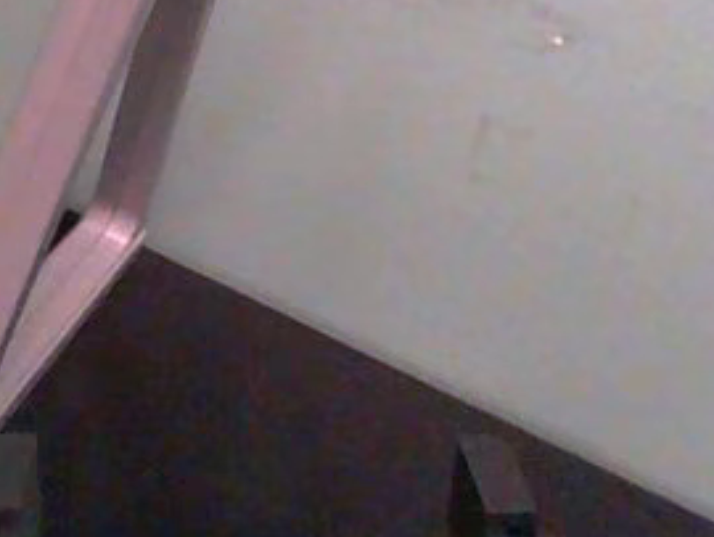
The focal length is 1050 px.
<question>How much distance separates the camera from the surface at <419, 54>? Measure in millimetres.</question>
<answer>Its depth is about 397 millimetres.</answer>
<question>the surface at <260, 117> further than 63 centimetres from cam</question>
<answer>nope</answer>
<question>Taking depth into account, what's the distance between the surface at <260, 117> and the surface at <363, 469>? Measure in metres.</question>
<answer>About 0.140 metres.</answer>
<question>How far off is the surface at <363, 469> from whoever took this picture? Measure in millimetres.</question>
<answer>Maybe 390 millimetres.</answer>
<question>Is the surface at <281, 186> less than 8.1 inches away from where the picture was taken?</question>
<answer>nope</answer>
